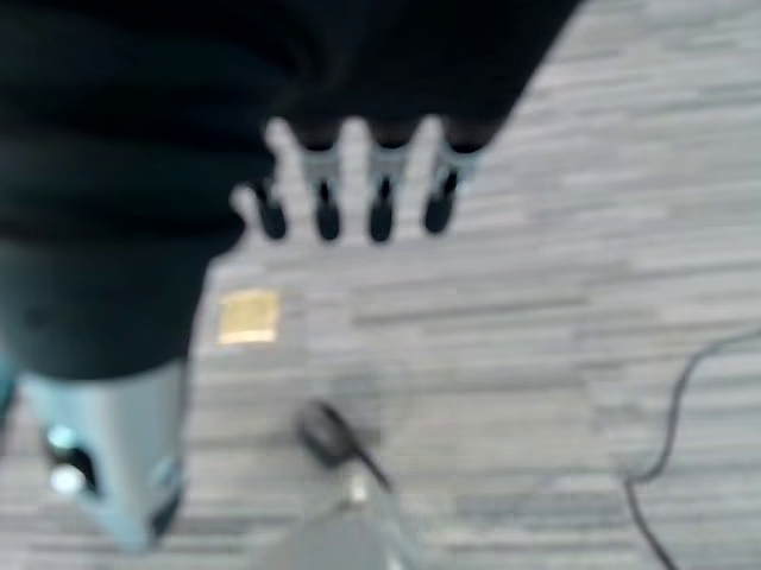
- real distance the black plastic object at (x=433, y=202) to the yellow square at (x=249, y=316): 21 inches
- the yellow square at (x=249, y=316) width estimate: 4 inches
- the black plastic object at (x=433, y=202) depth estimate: 5 inches
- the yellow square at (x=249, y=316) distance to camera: 24 inches
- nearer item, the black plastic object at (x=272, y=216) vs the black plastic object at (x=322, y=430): the black plastic object at (x=272, y=216)
